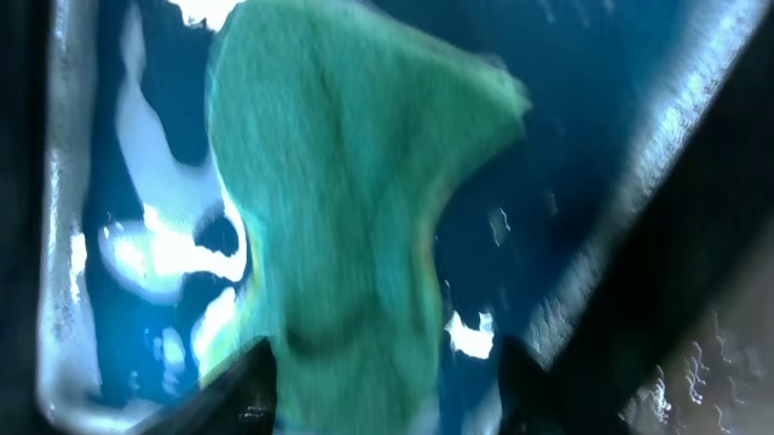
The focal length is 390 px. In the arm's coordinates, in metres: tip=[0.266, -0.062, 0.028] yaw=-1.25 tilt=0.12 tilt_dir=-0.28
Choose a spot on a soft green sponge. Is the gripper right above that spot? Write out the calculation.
Soft green sponge: at (351, 218)
Going straight down, the gripper lands at: (379, 304)
Error right in the image ≈ -0.008 m
Error up in the image ≈ 0.027 m
Image right, in the arm's axes = (cos(yaw), sin(yaw)) = (cos(-1.25), sin(-1.25)) = (0.315, -0.949)
Image up, in the arm's axes = (-sin(yaw), cos(yaw)) = (0.949, 0.315)
Move = error right * image right + error up * image up = -0.008 * (0.315, -0.949) + 0.027 * (0.949, 0.315) = (0.023, 0.016) m
Target = tip + move = (0.266, -0.062) + (0.023, 0.016) = (0.289, -0.046) m
Distance to move = sqrt(0.023^2 + 0.016^2) = 0.028 m
Lined up (within 0.02 m)? 0.028 >= 0.02, so no
